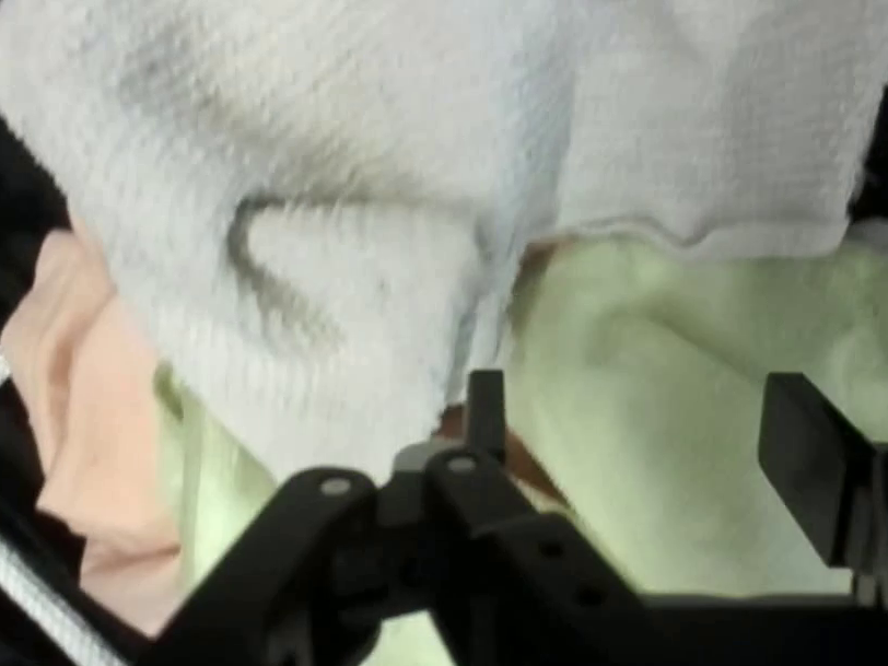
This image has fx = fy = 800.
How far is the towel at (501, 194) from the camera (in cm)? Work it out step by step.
Physical span ≈ 20.3 cm
Edges: (67, 194), (852, 194)
Span in the image = 852 - 67 = 785 px
Depth = focal length · physical span / span in the image = 800 · 20.3 / 785 = 20.7 cm
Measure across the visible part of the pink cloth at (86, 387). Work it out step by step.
Physical span ≈ 15.0 cm
Edges: (51, 233), (143, 631)
Span in the image = √((143 - 51)² + (631 - 233)²) = 408 px
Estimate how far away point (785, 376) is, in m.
0.159
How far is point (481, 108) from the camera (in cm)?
18.2
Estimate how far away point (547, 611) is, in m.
0.085
